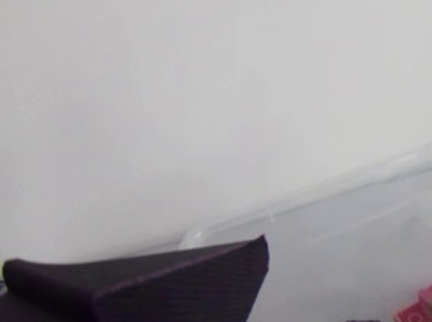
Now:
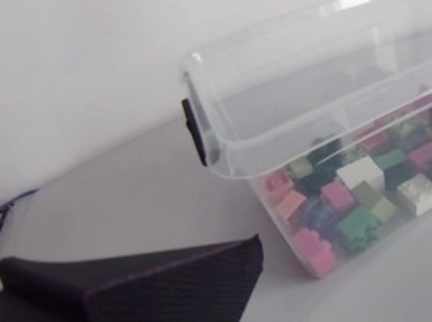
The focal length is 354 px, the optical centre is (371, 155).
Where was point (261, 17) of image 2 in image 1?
[287, 136]
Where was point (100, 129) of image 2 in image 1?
[100, 234]
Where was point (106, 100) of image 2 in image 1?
[108, 205]
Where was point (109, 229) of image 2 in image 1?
out of view
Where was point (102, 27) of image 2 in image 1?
[103, 125]
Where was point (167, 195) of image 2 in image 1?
out of view
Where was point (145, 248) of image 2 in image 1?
out of view
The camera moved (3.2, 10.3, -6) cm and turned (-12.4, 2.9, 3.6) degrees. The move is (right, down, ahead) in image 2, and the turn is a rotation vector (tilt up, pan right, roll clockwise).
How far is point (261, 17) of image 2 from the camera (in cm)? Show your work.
In image 1: (287, 136)
Lens distortion: too large to triangulate
Estimated depth ≈ 53.1 cm
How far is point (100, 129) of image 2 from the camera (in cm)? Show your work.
In image 1: (100, 234)
Lens distortion: too large to triangulate
Estimated depth ≈ 48.0 cm
